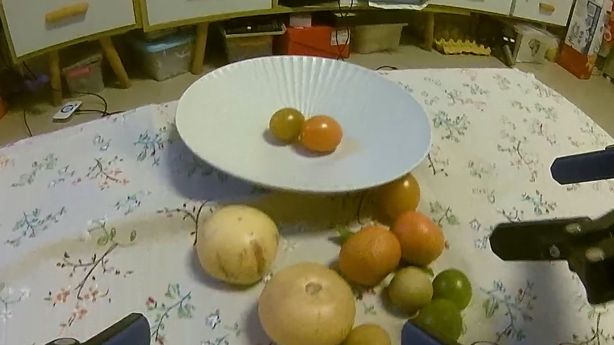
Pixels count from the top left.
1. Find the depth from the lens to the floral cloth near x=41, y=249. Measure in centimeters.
about 24.5 centimeters
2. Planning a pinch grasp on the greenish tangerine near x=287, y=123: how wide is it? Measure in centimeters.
about 2.8 centimeters
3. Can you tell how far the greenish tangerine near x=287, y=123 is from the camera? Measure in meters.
about 0.320 meters
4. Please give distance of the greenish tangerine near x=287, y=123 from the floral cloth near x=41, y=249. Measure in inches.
about 8.6 inches
